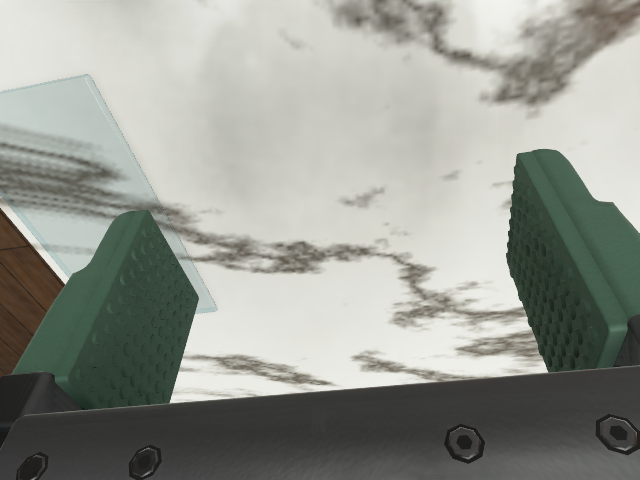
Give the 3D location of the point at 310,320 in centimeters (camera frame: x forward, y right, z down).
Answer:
(23.2, -0.5, 4.0)

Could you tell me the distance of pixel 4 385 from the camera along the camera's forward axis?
8.7cm

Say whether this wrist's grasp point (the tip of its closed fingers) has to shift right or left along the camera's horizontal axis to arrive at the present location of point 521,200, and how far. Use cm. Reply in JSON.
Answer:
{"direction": "right", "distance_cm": 4.4}

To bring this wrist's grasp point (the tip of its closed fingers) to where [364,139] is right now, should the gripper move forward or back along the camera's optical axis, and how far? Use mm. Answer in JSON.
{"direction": "forward", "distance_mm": 31}

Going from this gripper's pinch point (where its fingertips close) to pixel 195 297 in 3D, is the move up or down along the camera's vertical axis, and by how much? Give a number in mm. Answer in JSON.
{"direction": "down", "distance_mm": 19}

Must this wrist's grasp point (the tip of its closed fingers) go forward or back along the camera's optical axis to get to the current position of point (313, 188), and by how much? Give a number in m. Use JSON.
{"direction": "forward", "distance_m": 0.046}

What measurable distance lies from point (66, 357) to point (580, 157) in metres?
0.168

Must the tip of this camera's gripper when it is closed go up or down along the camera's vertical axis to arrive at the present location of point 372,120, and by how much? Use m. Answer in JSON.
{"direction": "up", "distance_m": 0.039}

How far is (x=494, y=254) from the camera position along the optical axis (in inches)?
7.79

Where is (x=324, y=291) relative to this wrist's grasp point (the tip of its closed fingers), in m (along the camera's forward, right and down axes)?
(0.086, -0.002, 0.025)

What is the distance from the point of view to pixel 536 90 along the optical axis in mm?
148

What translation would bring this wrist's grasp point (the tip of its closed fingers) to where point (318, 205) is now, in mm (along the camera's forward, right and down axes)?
(52, -5, -12)

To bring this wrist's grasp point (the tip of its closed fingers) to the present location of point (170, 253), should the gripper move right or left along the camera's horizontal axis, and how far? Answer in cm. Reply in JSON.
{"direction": "left", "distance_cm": 4.7}

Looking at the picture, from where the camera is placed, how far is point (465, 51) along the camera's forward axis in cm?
14.1

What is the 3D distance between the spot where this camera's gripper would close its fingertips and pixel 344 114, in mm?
48

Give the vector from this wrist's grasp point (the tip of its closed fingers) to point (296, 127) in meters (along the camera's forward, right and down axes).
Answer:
(0.029, -0.012, -0.037)

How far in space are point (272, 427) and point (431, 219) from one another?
5.35 inches

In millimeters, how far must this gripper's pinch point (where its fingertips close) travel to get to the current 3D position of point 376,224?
60

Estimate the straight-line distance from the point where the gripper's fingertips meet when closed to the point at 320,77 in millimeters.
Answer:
53

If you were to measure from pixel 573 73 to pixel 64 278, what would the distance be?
222 mm
